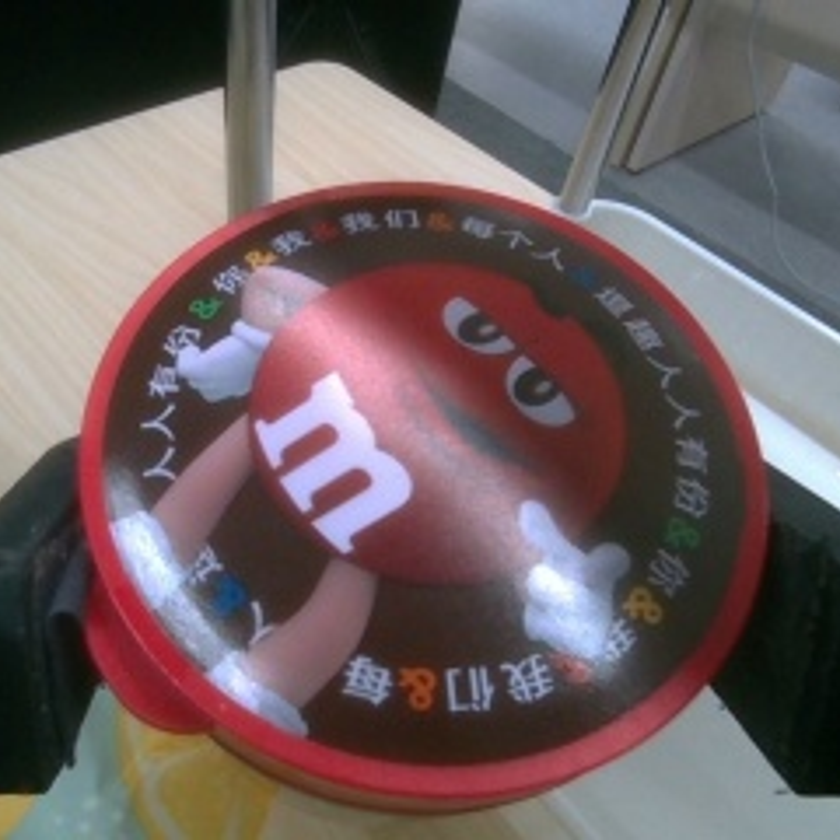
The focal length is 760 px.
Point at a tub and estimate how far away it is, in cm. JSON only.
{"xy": [418, 470], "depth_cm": 7.3}
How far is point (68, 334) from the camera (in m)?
0.355
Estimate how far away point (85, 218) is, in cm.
41.1
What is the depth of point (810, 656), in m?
0.070
